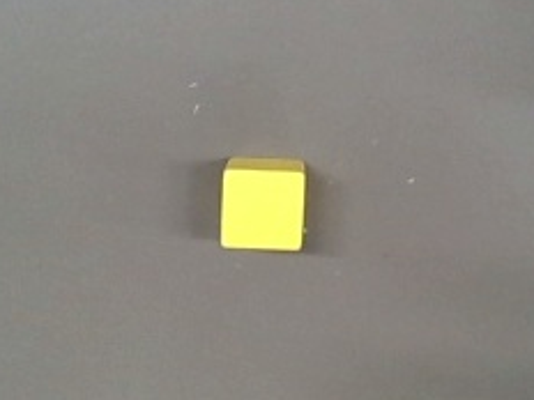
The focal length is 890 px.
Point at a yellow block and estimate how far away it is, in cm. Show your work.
Position in the image: (261, 187)
Edge pixels: (263, 159), (263, 249)
Apparent span = 249 - 159 = 90 px
Actual span ≈ 5.5 cm
Distance = focal length * actual span / apparent span = 890 * 5.5 / 90 = 54.4 cm
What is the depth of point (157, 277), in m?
0.594
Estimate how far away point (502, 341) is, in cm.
59.5
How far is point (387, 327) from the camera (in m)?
0.595
